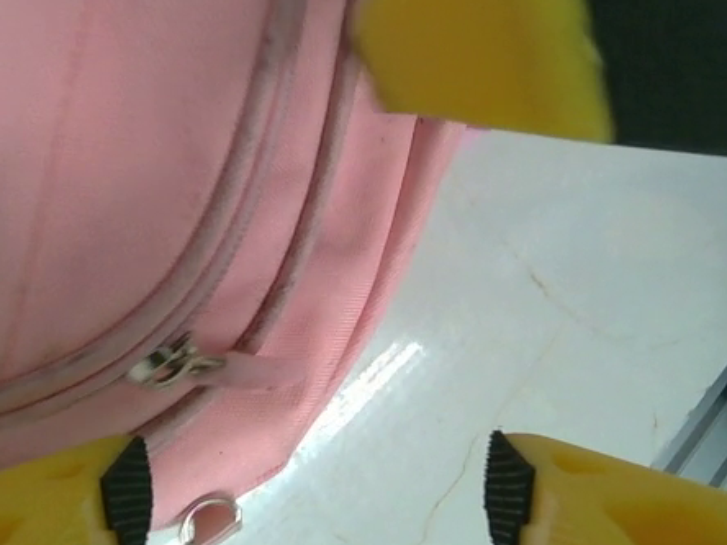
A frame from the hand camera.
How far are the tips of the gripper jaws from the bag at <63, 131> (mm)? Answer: around 70 mm
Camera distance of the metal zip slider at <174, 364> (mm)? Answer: around 127 mm
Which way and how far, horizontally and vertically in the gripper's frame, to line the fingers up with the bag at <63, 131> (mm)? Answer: 44 mm left and 39 mm up
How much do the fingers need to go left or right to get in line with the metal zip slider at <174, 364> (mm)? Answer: 28 mm left
